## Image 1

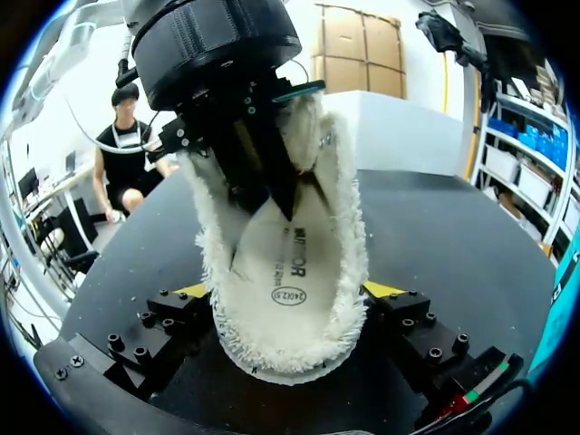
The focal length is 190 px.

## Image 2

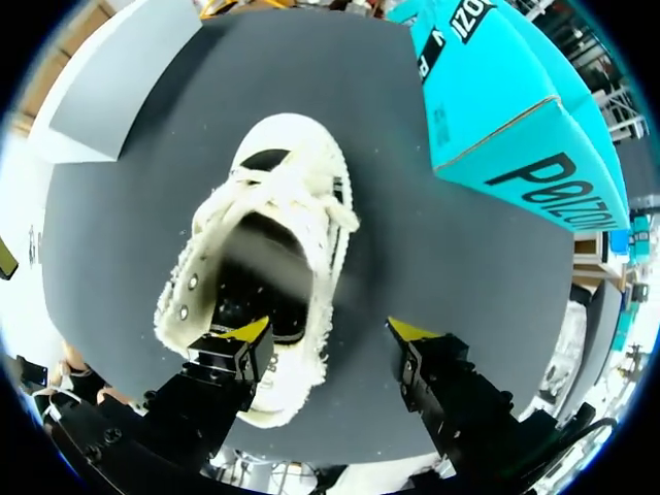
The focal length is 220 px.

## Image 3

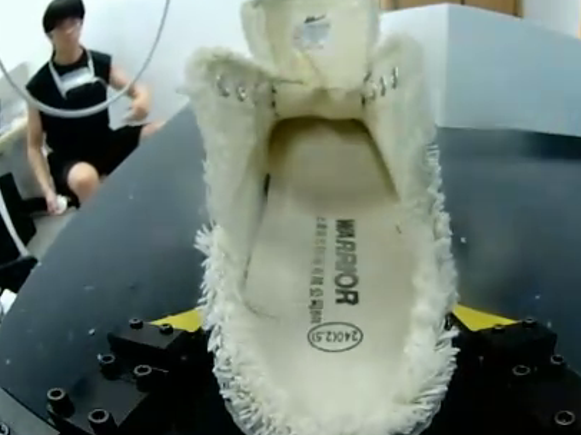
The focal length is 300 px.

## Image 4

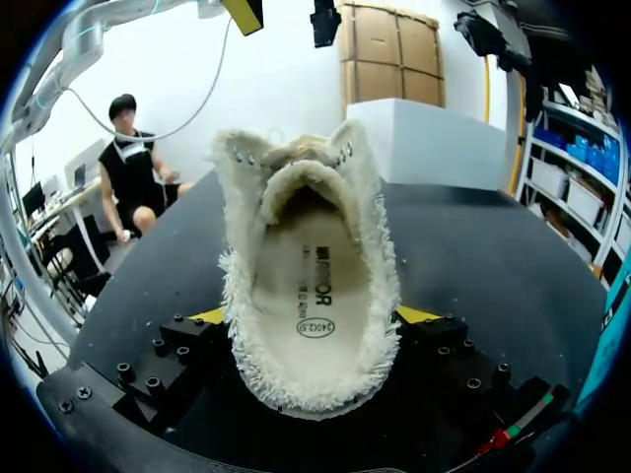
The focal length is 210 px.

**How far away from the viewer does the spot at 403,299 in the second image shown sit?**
Estimated at 7.5 in.

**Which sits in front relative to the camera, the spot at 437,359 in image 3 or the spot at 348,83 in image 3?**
The spot at 437,359 in image 3, I think.

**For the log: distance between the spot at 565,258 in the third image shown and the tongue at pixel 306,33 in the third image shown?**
Somewhere around 7.9 in.

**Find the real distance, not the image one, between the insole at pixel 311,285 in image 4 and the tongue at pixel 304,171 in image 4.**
Approximately 2.5 in.

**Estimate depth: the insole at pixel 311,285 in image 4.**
About 4.5 in from the camera.

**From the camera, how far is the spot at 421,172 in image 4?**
About 12.5 in from the camera.

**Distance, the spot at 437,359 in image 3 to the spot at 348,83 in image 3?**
Best guess: 5.7 in.

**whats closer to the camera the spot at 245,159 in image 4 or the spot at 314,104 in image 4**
The spot at 245,159 in image 4 is closer to the camera.

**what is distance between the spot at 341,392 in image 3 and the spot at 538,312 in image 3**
About 4.0 in apart.

